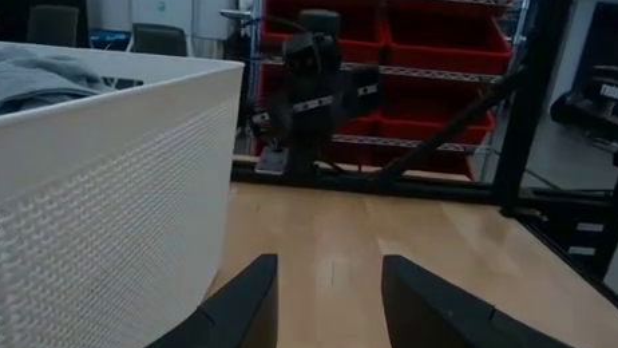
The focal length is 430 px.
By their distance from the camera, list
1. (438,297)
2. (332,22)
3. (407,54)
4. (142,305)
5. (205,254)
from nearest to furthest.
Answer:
1. (438,297)
2. (142,305)
3. (205,254)
4. (332,22)
5. (407,54)

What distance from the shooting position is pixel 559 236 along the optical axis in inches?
31.06

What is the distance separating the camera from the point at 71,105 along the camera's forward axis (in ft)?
0.465

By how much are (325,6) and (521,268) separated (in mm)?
1788

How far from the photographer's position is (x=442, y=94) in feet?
7.218

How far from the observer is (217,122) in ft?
1.151

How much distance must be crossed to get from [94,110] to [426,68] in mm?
2086

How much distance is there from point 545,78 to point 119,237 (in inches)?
27.97

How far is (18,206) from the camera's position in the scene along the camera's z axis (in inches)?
4.85

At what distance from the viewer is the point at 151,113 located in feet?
0.699

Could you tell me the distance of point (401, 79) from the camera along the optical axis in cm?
214.9

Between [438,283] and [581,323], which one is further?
[581,323]

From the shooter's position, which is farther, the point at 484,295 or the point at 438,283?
the point at 484,295

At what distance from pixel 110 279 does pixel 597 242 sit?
0.862 m

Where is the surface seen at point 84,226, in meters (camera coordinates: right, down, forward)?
(-0.090, 0.021, 0.169)

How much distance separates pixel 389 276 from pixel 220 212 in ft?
1.110

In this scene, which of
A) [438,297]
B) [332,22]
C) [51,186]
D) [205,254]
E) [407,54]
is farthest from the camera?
[407,54]

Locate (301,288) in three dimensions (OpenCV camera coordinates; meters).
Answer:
(-0.008, 0.119, 0.442)

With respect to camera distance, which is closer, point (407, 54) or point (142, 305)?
point (142, 305)

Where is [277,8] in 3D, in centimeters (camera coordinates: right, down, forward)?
(-14.9, -76.6, 205.8)

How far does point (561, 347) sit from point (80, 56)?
0.454 meters

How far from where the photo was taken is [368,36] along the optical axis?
6.946 feet

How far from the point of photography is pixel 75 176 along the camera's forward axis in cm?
15.4
